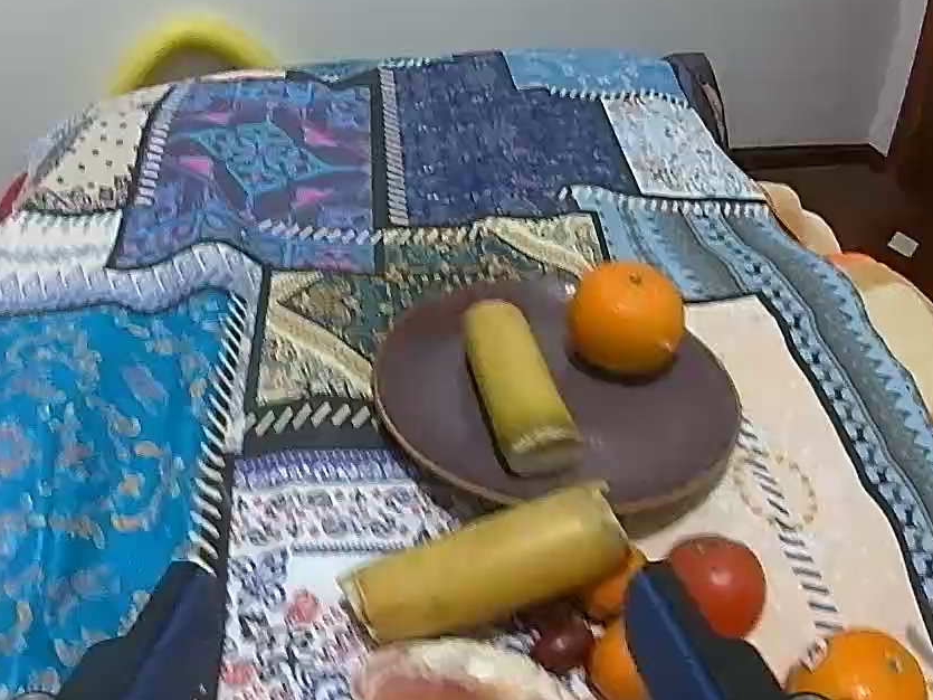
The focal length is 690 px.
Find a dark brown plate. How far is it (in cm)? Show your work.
Location: (660, 436)
Edges: (374, 378), (739, 409)
Size in the image = sqrt((739 - 374)**2 + (409 - 378)**2) = 366 px
True size ~ 19.2 cm
Depth = focal length * true size / size in the image = 690 * 19.2 / 366 = 36.2 cm
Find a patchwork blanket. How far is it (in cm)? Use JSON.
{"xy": [127, 381], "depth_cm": 35.1}
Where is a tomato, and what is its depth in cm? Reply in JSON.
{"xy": [723, 578], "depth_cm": 24.2}
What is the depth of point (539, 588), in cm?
24.6
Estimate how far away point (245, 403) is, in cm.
35.6
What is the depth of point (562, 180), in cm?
52.2
